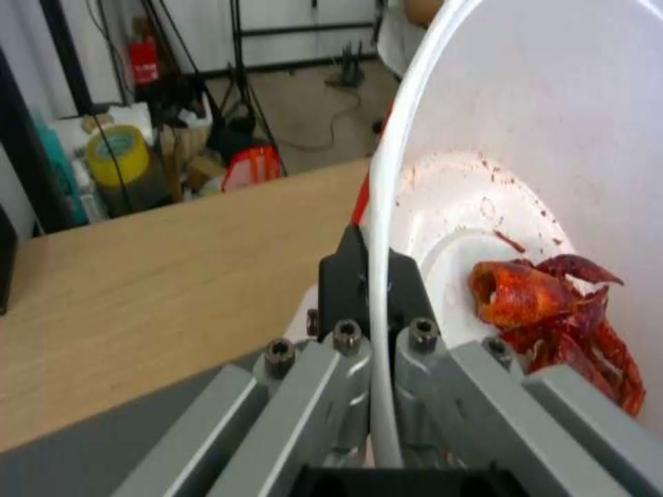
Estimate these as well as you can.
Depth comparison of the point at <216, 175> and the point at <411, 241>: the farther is the point at <216, 175>.
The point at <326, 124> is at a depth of 245 centimeters.
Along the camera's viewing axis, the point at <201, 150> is 191 centimeters out.
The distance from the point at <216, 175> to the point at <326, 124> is 102 centimeters.
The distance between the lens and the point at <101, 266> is 49 centimeters.
